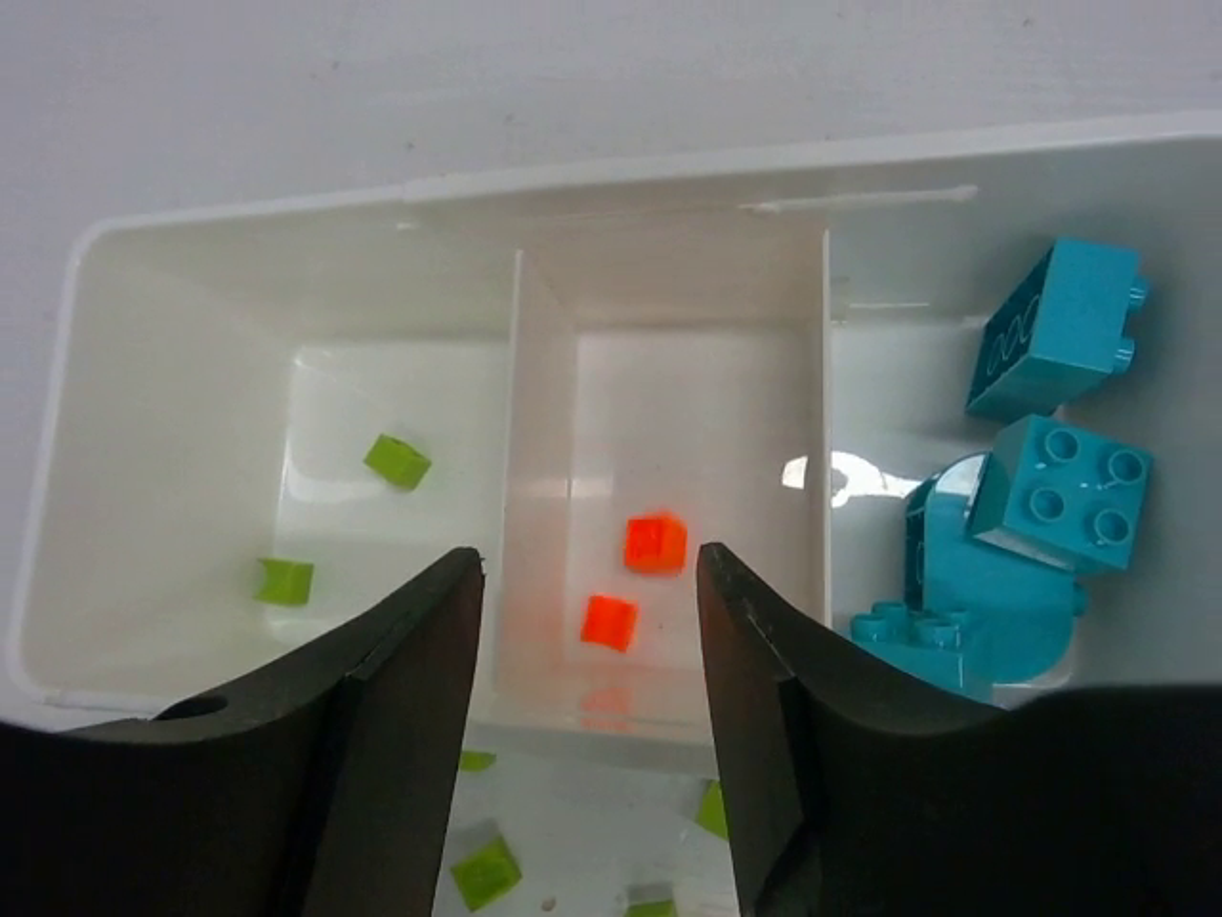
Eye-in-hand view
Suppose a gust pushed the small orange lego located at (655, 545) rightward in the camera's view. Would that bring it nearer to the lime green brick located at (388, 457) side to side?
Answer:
no
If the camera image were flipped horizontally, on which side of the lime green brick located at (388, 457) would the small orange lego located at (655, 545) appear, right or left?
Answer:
left
